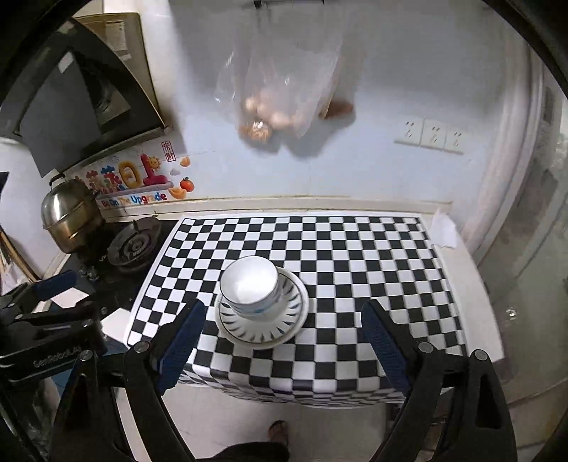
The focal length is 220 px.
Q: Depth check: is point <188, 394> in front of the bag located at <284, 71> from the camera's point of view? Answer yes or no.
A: no
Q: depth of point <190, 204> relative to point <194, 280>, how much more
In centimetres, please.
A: 22.9
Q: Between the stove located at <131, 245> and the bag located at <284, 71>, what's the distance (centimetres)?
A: 76.0
